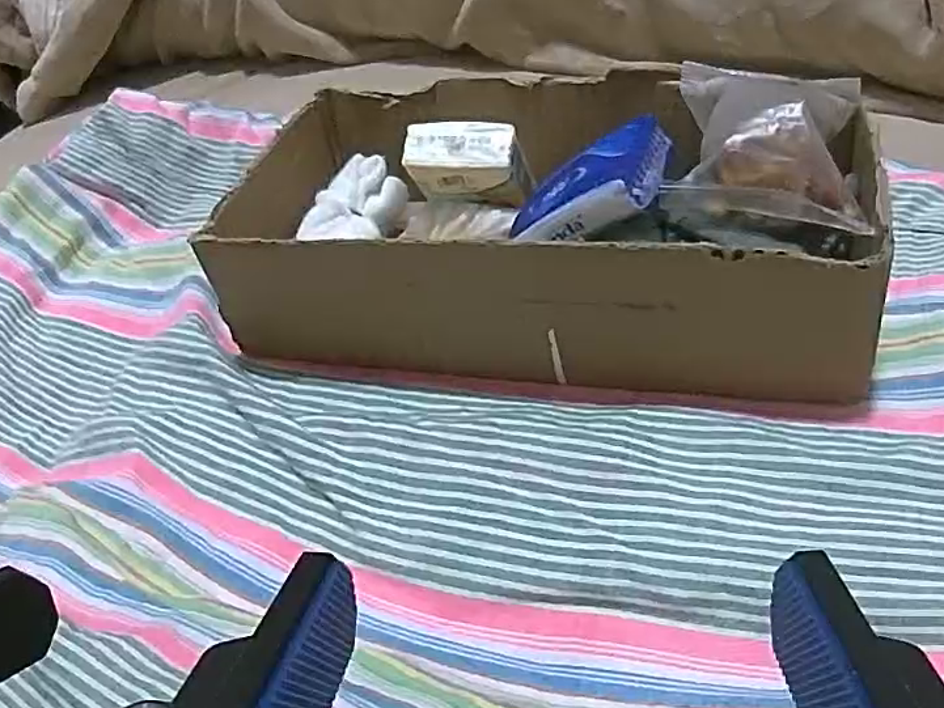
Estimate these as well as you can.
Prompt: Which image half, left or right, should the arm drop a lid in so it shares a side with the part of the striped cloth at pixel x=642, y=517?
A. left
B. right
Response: B.

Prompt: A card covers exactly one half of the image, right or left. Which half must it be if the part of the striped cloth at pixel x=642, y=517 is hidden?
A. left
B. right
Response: B.

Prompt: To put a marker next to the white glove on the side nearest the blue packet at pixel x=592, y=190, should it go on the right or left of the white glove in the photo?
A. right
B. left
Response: A.

